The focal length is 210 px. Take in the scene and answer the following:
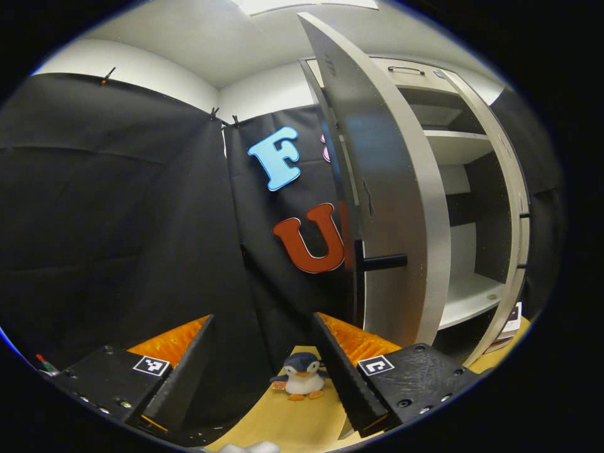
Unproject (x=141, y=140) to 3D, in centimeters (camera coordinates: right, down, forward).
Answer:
(-59.2, -38.8, 53.0)

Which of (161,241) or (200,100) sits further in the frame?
(200,100)

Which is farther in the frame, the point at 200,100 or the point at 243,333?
the point at 200,100

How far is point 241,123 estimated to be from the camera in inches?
43.01

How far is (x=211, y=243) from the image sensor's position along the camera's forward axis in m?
0.867

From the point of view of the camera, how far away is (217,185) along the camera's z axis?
3.127 feet

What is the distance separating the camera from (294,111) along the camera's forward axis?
1.041 meters

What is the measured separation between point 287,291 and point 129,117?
1.244 metres

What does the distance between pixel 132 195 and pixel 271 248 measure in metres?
0.757

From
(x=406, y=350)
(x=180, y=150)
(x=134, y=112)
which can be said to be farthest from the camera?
(x=180, y=150)

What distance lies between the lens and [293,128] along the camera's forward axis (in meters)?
1.044

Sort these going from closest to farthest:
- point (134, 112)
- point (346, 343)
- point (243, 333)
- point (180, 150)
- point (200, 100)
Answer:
point (346, 343) → point (134, 112) → point (180, 150) → point (243, 333) → point (200, 100)

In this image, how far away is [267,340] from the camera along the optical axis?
3.643 ft

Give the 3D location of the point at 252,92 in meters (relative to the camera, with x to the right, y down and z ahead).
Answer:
(-0.401, -1.451, 1.495)

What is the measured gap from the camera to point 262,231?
3.572 feet

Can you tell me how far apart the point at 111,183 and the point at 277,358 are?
1.455 meters

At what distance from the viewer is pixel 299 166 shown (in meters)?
1.053

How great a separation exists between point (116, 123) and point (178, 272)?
0.727 m

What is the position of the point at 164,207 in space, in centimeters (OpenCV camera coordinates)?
(-52.0, -8.8, 64.8)

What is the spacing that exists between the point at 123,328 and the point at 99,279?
21.4 cm

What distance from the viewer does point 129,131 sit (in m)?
0.468

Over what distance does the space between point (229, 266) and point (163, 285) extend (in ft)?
1.270

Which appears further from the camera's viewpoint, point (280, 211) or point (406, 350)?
point (280, 211)
